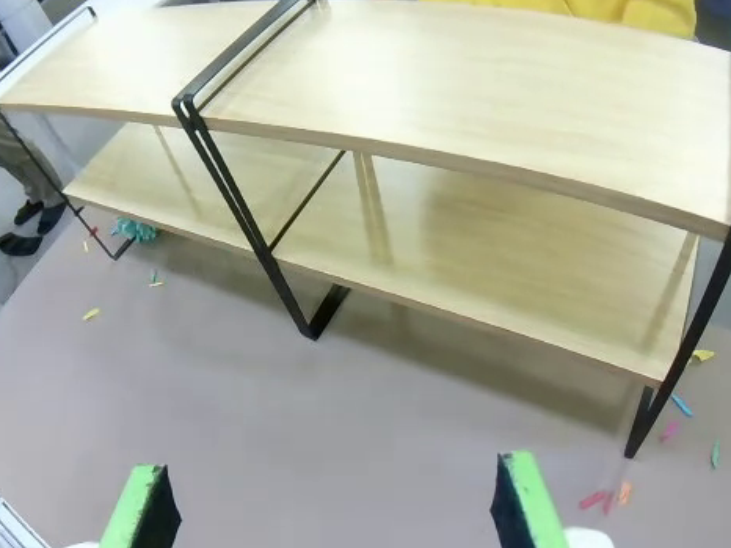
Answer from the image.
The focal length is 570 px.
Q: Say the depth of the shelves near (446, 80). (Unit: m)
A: 0.392 metres
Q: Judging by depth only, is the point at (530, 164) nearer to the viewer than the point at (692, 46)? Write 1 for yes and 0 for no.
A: 1
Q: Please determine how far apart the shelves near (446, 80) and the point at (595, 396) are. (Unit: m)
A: 0.374 metres
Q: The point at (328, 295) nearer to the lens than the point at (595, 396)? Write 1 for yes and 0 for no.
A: 0
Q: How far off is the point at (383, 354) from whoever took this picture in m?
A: 0.661 metres
